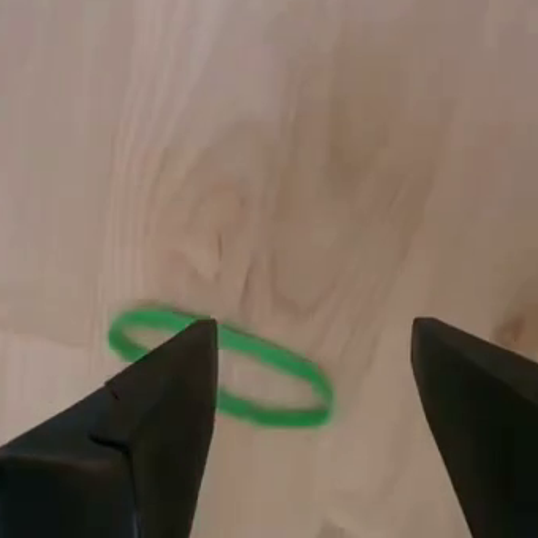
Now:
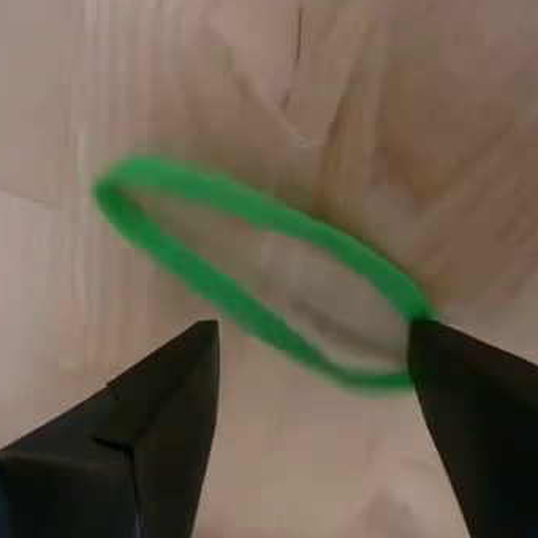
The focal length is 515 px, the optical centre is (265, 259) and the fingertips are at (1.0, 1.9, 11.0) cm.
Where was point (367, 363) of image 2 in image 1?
[290, 406]
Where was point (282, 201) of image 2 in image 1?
[224, 328]
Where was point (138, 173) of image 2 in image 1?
[136, 322]
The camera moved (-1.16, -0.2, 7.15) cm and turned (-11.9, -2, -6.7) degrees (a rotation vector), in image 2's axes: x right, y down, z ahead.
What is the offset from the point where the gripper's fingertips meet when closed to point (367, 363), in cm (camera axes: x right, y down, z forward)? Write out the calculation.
In image 1: (290, 406)
Lens distortion: small
Corrected for the turn = (290, 406) rotated by (11.9, 2, 6.7) degrees = (296, 299)
Disparity in x = 296 - 367 = -71 px
Pixels from centre = 296 - 265 = 31 px
Depth = (focal length * move right - pixels from centre * move ahead) / disparity = (515 * (-1.16) - 31 * 7.15) / (-71) = (-597.4 - 221.65) / (-71) = -819.05 / (-71) = 11.5 cm
Right of the camera = (x - centre x) * depth / focal length = (367 - 265) * 11.5 / 515 = 2.3 cm
Down from the camera = (y - centre y) * depth / focal length = (363 - 259) * 11.5 / 515 = 2.3 cm
From the fingertips = (right, down, depth) - fingertips = (2.3, 2.3, 11.5) - (1.0, 1.9, 11.0) = (1.3, 0.4, 0.5) cm
Between the fingers? yes
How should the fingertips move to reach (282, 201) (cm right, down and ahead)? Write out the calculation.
In image 1: (224, 328)
Lens distortion: small
Corrected for the turn = (224, 328) rotated by (11.9, 2, 6.7) degrees = (241, 217)
Disparity in x = 241 - 282 = -41 px
Pixels from centre = 241 - 265 = -24 px
Depth = (focal length * move right - pixels from centre * move ahead) / disparity = (515 * (-1.16) - (-24) * 7.15) / (-41) = (-597.4 - (-171.6)) / (-41) = -425.8 / (-41) = 10.4 cm
Right of the camera = (x - centre x) * depth / focal length = (282 - 265) * 10.4 / 515 = 0.3 cm
Down from the camera = (y - centre y) * depth / focal length = (201 - 259) * 10.4 / 515 = -1.2 cm
From the fingertips = (right, down, depth) - fingertips = (0.3, -1.2, 10.4) - (1.0, 1.9, 11.0) = (-0.7, -3.1, -0.6) cm
Between the fingers? no
